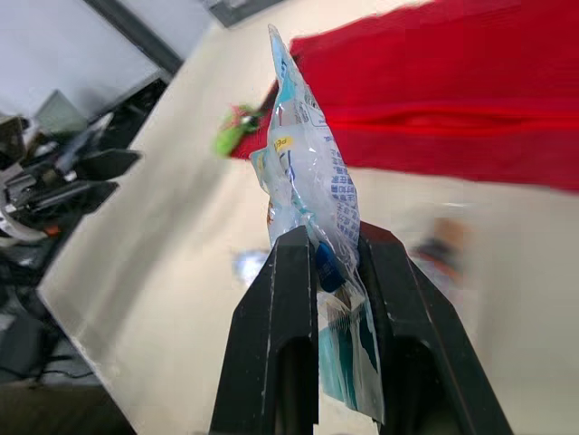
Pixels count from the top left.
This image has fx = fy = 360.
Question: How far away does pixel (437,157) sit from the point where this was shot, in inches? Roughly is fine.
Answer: 9 in

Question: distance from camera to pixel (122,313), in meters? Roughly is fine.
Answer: 0.40 m

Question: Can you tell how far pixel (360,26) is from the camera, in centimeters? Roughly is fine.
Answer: 38 cm

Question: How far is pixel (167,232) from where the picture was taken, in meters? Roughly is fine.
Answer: 0.43 m

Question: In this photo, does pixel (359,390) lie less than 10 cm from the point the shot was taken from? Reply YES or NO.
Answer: YES

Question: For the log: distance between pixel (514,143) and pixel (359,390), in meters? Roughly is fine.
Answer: 0.18 m

